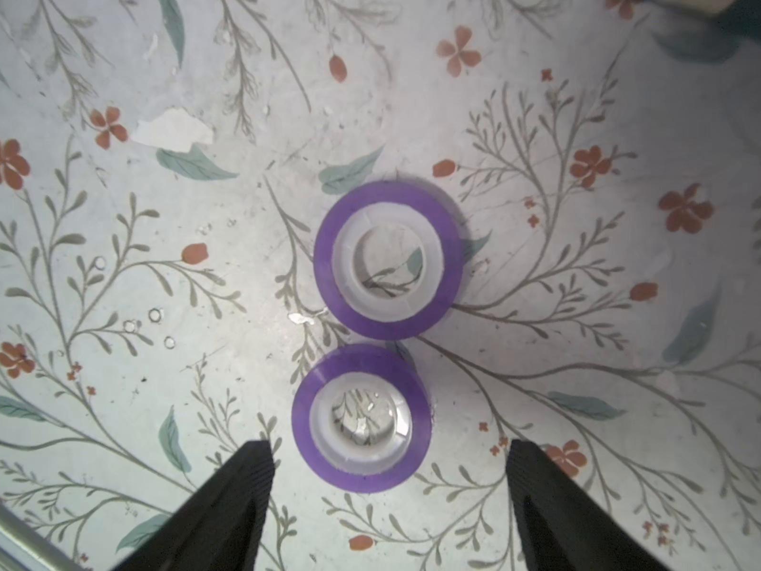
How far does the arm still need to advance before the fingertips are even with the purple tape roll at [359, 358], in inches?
1.4
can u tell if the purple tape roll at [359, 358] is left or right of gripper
left
